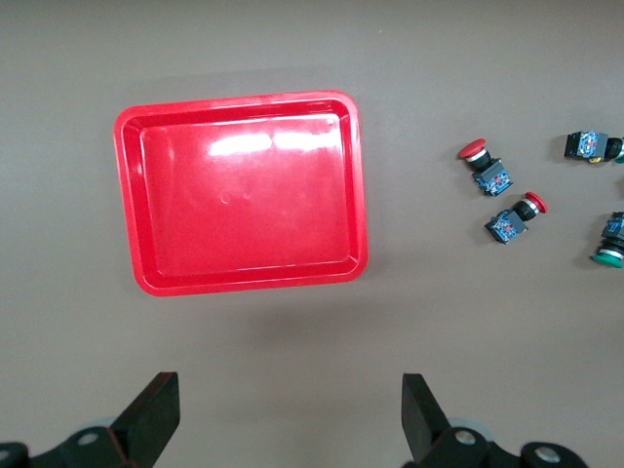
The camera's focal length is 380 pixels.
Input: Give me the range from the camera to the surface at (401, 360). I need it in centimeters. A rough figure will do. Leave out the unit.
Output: 59
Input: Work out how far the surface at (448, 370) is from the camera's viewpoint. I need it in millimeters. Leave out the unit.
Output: 589
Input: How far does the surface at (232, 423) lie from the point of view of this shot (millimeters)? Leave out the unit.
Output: 596
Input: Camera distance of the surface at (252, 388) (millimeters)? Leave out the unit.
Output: 589
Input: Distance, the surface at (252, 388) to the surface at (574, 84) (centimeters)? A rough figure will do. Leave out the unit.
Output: 65
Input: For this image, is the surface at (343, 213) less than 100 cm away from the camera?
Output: yes
